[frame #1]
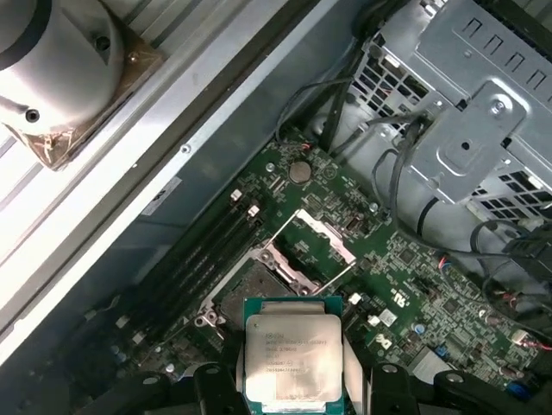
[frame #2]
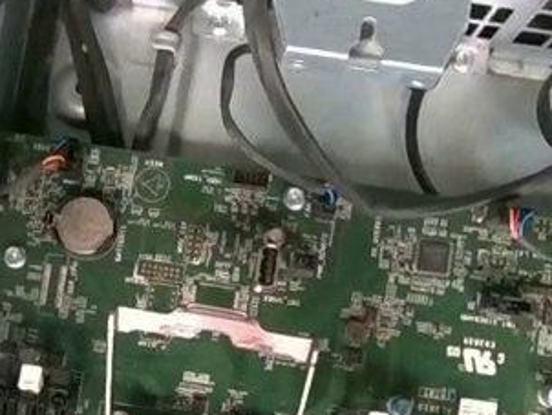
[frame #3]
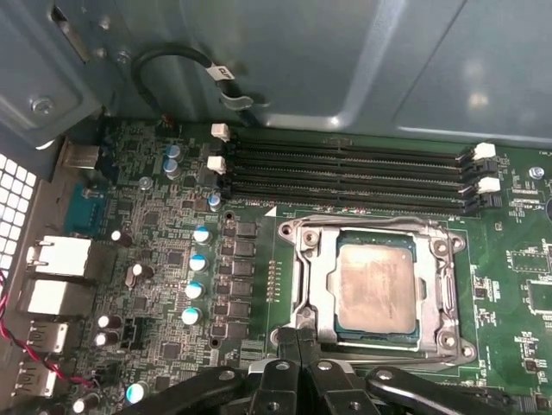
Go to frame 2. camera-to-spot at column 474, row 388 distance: 251 mm
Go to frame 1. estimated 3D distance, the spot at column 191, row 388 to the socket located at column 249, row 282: 201 mm
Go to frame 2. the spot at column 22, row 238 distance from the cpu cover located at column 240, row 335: 84 mm
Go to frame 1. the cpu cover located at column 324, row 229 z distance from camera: 306 mm
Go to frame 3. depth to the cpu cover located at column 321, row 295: 172 mm
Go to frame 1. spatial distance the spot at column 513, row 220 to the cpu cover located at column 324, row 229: 166 mm
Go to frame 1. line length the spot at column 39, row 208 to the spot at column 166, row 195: 210 mm
